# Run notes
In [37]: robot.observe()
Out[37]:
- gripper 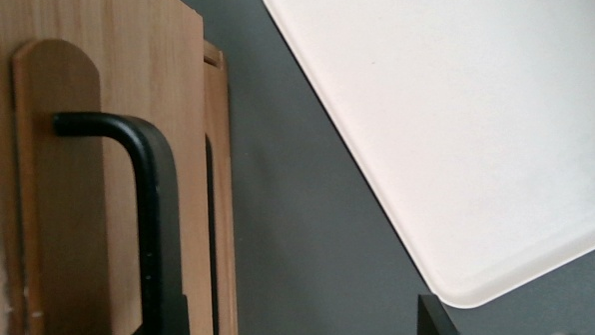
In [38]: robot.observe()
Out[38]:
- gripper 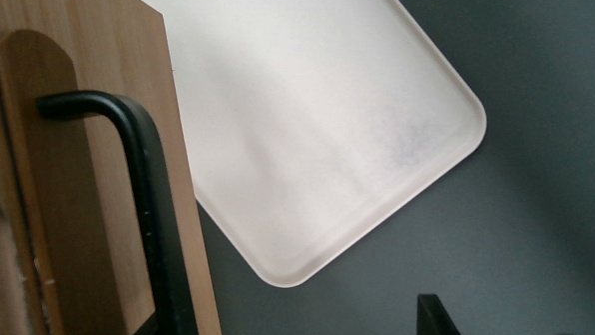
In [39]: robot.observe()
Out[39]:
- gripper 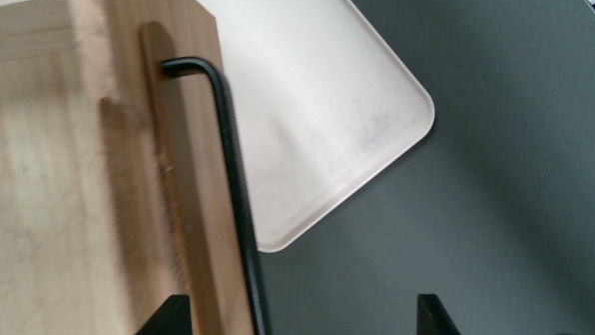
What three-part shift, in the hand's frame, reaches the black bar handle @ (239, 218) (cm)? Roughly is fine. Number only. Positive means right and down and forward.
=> (-3, -3, 4)
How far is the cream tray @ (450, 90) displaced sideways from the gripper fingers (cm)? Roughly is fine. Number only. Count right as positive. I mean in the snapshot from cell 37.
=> 12
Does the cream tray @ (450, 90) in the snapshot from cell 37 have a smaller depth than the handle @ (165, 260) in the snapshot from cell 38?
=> no
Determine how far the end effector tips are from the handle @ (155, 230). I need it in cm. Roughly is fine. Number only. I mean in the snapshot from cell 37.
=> 7
